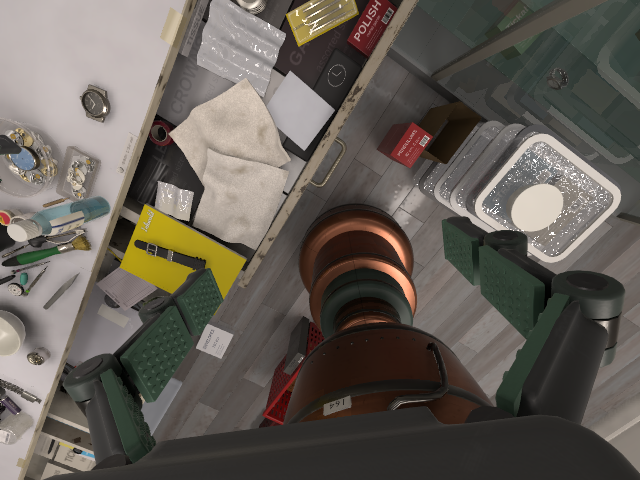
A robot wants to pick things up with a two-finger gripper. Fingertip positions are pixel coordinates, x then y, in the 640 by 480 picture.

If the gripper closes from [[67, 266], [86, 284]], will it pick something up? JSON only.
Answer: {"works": false, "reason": "off_balance"}

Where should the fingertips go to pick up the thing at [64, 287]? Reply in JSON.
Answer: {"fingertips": [[54, 278], [76, 295]]}

